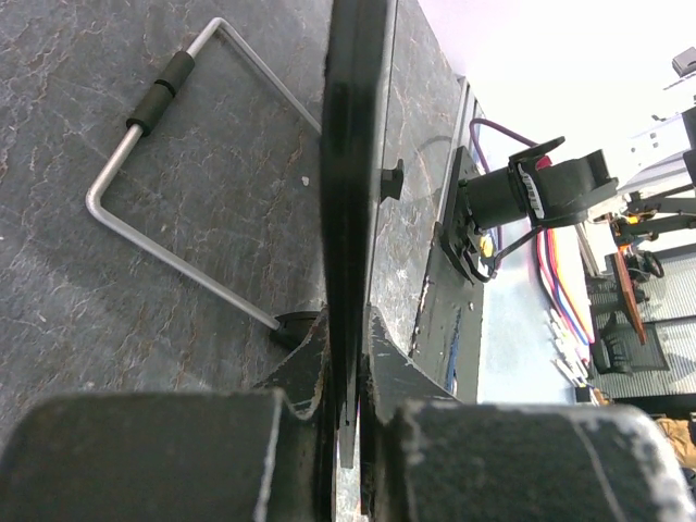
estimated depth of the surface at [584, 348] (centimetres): 86.3
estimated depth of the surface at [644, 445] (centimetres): 3.1
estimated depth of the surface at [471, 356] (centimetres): 42.2
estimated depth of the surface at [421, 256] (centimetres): 39.2
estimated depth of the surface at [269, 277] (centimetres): 23.0
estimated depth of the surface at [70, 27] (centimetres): 17.3
